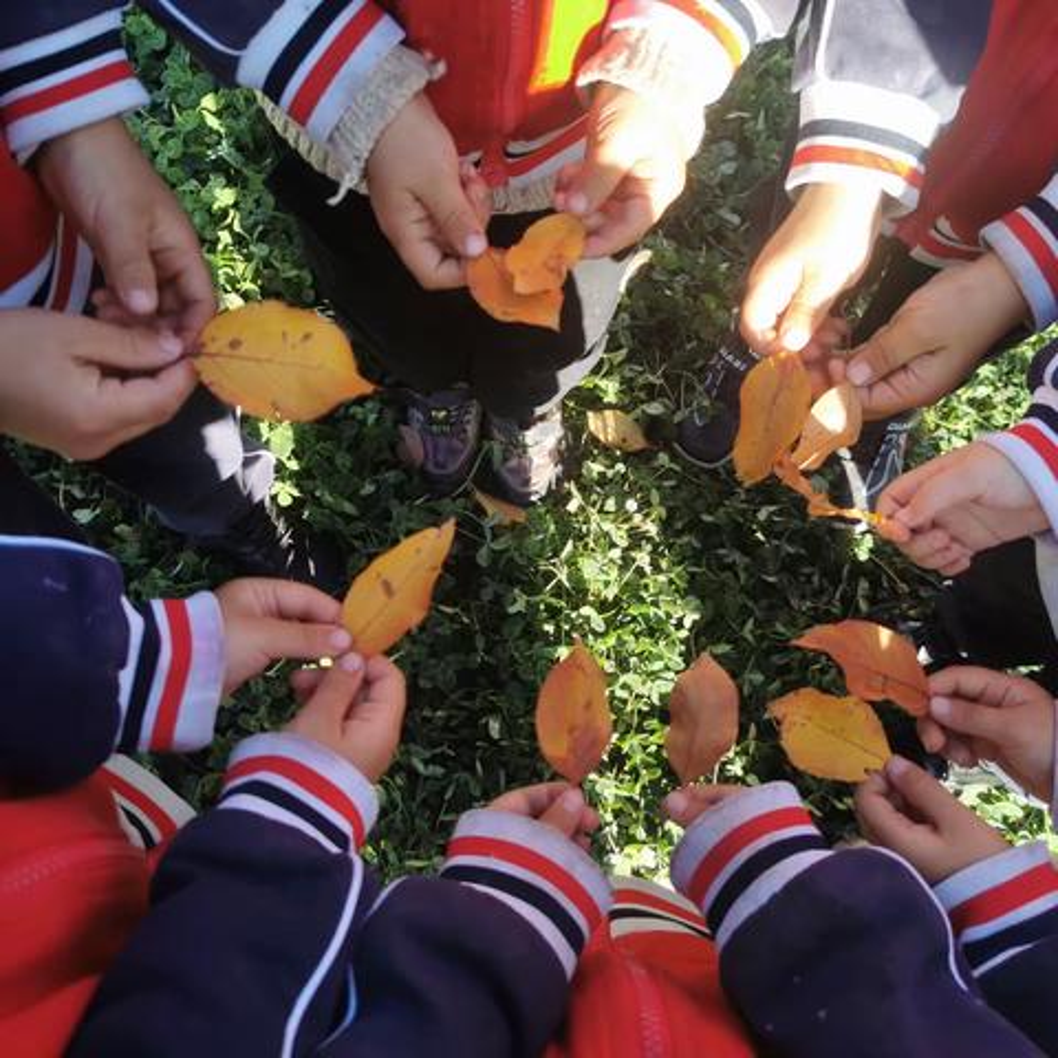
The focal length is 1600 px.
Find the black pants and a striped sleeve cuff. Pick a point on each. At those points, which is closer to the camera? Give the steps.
Black pants: at (444, 318), depth: about 103.3 cm
Striped sleeve cuff: at (746, 854), depth: about 83.3 cm
Compare the depths: 83.3 < 103.3
Closer to the camera: striped sleeve cuff
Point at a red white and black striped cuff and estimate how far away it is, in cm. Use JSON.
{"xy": [532, 876], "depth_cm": 81.3}
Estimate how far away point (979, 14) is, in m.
0.86
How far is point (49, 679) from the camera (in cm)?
77.3
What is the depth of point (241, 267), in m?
1.24
